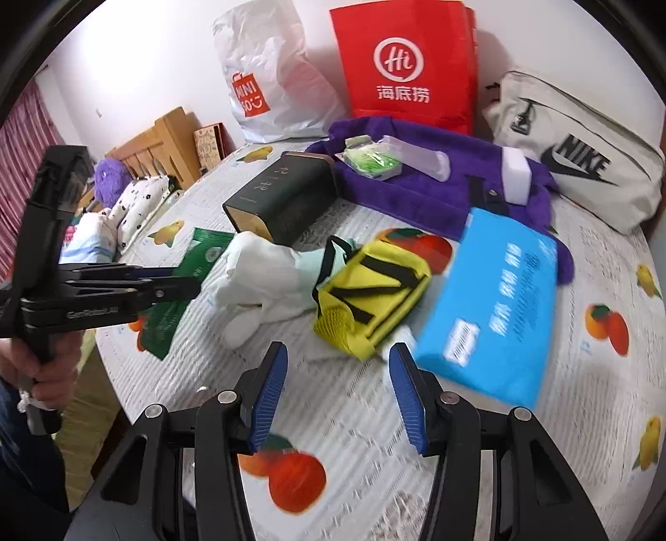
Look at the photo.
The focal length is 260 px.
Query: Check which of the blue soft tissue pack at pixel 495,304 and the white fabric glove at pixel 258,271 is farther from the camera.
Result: the white fabric glove
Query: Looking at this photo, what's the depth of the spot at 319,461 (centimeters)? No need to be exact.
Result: 15 centimetres
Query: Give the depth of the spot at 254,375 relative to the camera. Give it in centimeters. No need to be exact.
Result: 9 centimetres
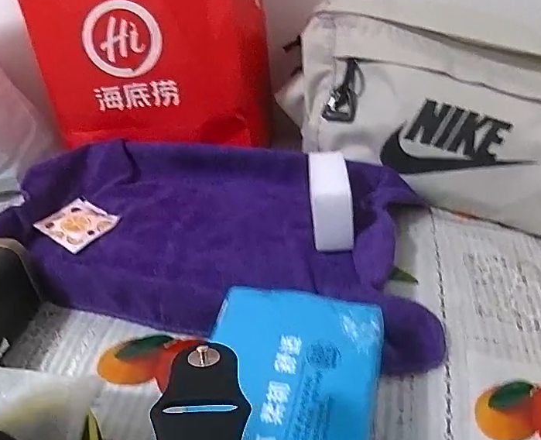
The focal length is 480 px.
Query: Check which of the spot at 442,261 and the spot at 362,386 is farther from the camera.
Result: the spot at 442,261
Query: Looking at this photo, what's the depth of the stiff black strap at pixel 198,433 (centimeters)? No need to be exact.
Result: 11 centimetres
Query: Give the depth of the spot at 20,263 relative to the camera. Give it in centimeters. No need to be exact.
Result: 32 centimetres
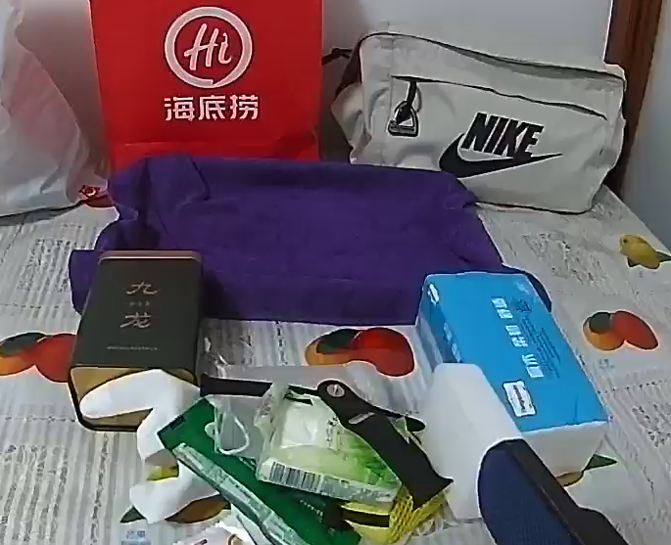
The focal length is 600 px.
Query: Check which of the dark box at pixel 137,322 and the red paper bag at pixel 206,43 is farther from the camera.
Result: the red paper bag
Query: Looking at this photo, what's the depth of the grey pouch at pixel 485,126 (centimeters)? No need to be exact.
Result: 63 centimetres
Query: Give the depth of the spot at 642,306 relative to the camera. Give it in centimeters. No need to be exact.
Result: 55 centimetres
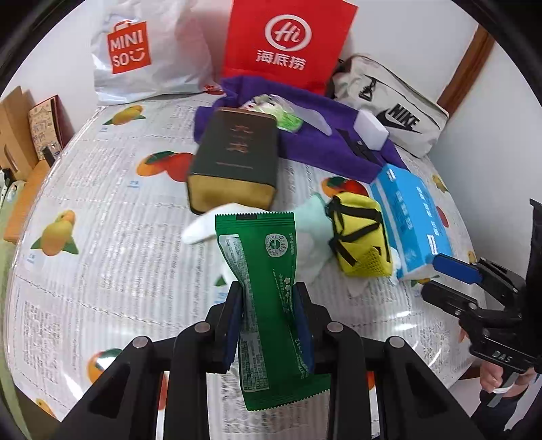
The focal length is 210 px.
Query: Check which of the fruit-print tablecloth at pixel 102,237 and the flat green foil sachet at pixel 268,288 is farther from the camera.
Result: the fruit-print tablecloth
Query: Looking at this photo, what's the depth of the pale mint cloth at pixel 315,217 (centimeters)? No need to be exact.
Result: 24 centimetres
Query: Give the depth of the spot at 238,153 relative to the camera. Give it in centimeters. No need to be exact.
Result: 18 centimetres
